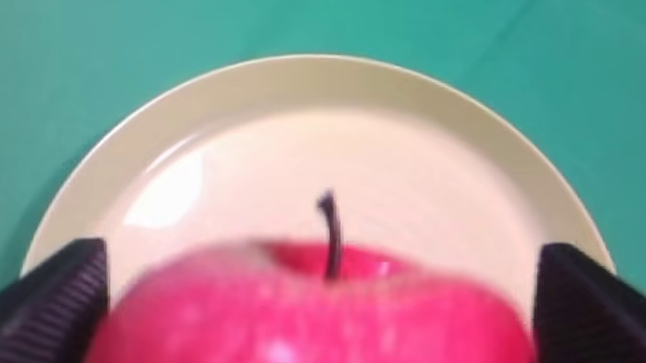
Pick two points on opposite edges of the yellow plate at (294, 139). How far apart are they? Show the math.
Real size ≈ 17.8 cm
Edges: (76, 167), (576, 195)
Size in the image = √((576 - 76)² + (195 - 167)²) = 501 px
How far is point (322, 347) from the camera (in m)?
0.086
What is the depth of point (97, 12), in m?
0.310
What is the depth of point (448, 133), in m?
0.271
